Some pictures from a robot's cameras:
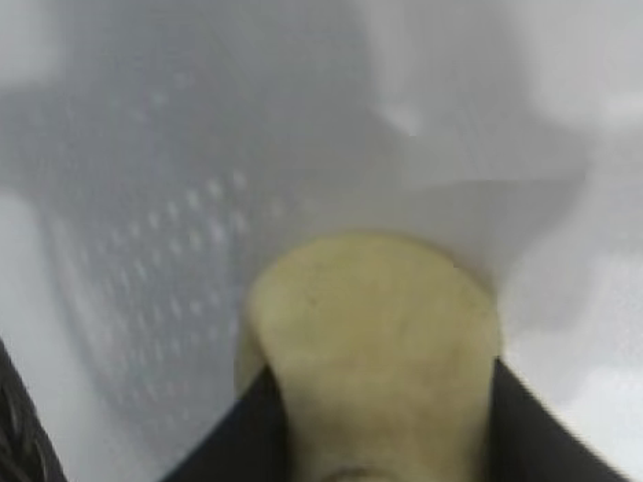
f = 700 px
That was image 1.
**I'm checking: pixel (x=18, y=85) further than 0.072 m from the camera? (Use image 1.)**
Yes

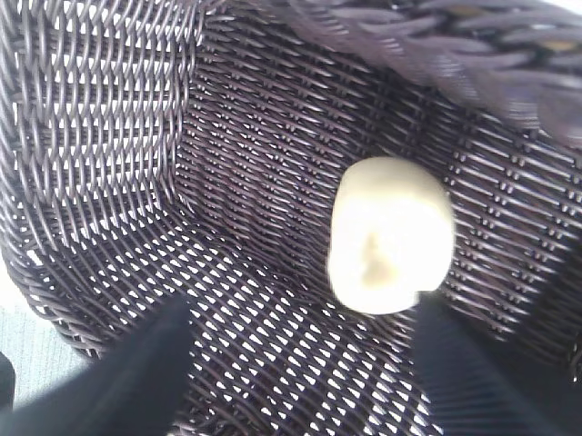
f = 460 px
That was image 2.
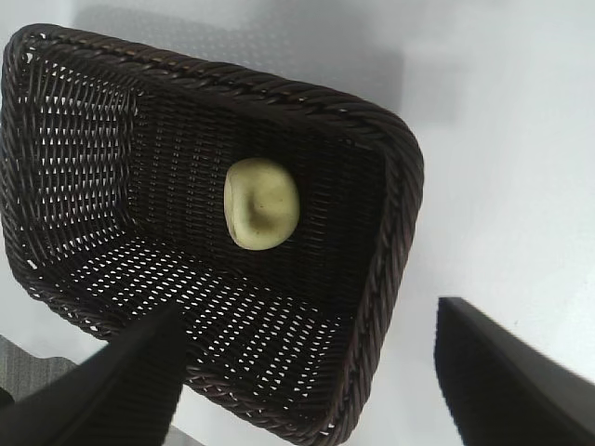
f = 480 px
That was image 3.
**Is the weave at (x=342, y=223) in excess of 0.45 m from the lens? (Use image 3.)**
No

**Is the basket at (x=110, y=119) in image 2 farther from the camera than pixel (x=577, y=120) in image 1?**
Yes

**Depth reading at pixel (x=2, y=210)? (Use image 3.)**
0.335 m

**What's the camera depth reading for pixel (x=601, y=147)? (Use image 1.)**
0.111 m

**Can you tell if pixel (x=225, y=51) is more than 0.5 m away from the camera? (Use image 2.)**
No

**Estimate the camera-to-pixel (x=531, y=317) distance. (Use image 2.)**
0.200 m

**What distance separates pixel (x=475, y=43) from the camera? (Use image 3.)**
0.286 m

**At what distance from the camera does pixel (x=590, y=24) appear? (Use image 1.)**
0.104 m

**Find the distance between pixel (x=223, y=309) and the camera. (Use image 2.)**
0.236 m

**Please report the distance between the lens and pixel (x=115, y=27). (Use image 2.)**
0.209 m

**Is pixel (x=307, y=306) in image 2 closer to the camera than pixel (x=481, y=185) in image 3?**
Yes

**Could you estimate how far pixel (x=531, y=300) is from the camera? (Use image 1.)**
0.127 m

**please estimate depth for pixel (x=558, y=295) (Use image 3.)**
0.282 m

